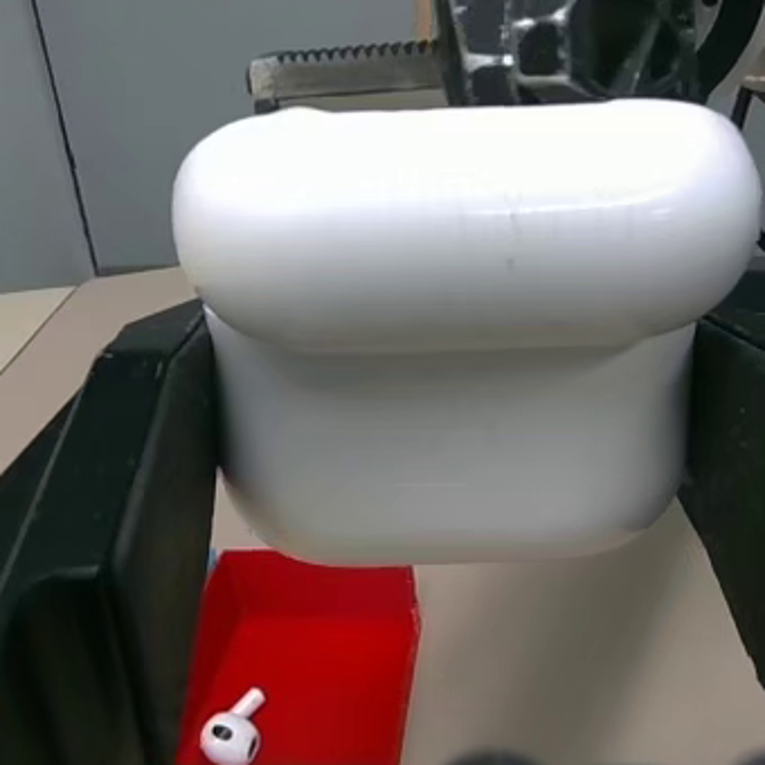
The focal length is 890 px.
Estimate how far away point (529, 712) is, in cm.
28.5
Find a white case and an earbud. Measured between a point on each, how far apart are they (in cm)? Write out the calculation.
White case: pixel (457, 298), depth ≈ 7.2 cm
Earbud: pixel (228, 739), depth ≈ 27.9 cm
Offset in the image plane ≈ 15.4 cm
Depth offset = 27.9 - 7.2 = 20.7 cm
Distance = sqrt(offset in the image plane^2 + depth offset^2) = sqrt(15.4^2 + 20.7^2) = 25.8 cm
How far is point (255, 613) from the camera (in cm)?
34.2
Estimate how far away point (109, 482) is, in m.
0.07
